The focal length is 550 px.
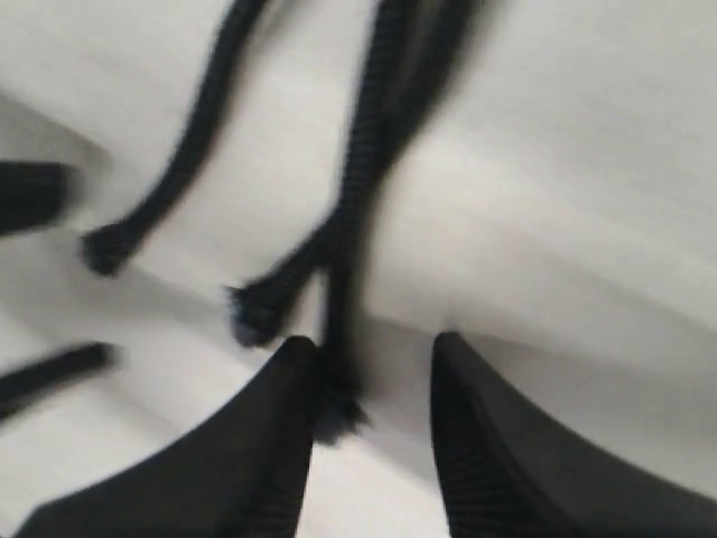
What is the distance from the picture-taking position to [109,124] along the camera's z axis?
14.1cm

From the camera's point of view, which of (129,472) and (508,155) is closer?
(129,472)

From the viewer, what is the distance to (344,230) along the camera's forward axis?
0.12 metres

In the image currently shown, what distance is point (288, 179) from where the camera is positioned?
4.87 inches

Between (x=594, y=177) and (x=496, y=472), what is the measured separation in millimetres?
53

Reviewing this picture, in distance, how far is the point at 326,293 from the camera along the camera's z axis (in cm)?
12.7

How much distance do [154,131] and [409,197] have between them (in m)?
0.07

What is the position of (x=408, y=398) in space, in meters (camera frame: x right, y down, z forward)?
(0.012, 0.036, 0.132)

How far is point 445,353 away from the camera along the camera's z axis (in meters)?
0.11

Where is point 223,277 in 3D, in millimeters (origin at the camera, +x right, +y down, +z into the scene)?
(-35, 8, 144)

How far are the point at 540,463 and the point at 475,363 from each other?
3.3cm

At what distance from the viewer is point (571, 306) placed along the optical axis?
106 mm

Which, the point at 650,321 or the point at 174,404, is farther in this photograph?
the point at 174,404

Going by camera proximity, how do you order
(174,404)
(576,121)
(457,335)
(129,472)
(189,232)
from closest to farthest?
(129,472) → (576,121) → (457,335) → (189,232) → (174,404)

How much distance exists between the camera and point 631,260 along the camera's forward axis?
9.9 centimetres

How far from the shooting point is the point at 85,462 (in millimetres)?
213

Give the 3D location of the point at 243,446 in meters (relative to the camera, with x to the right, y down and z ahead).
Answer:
(-0.015, 0.026, 0.073)

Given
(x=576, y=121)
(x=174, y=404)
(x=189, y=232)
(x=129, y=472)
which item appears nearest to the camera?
(x=129, y=472)

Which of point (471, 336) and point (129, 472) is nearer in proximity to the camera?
point (129, 472)

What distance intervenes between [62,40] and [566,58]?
0.388ft

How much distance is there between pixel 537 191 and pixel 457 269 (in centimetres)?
2.3

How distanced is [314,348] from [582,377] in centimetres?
5.4

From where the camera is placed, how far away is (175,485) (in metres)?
0.06
